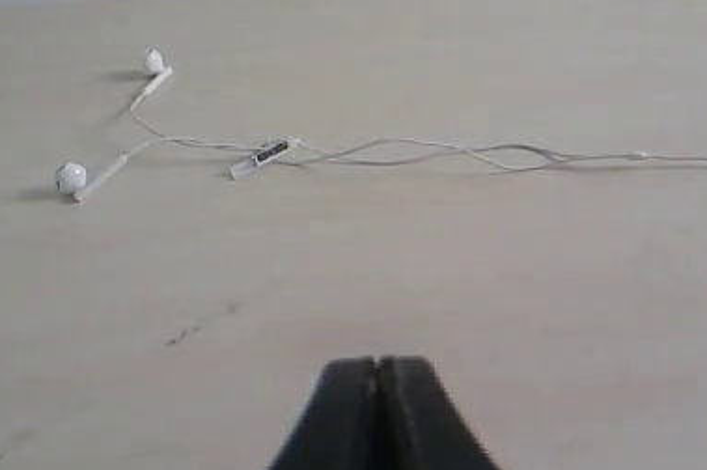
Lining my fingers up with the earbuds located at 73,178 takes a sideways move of 15 cm to the left.
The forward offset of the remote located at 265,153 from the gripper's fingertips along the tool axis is 36 cm.
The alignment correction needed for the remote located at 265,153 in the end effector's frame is 5 cm to the left and 8 cm down.
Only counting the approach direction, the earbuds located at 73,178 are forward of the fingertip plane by 33 cm.
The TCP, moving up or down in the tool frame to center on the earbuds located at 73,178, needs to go 9 cm down.
